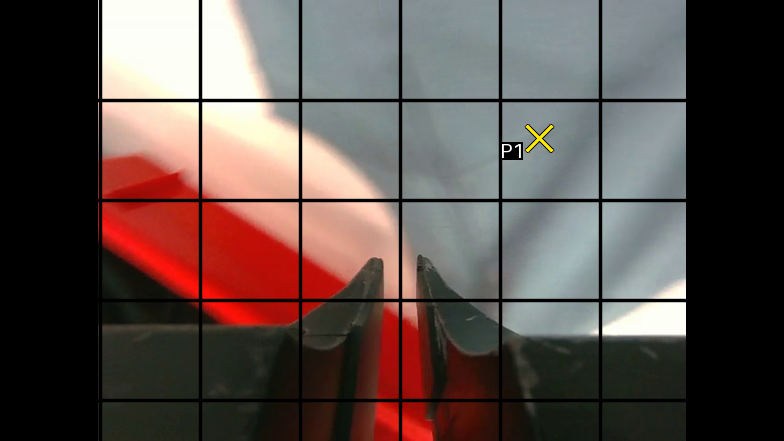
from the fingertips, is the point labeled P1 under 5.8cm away No.
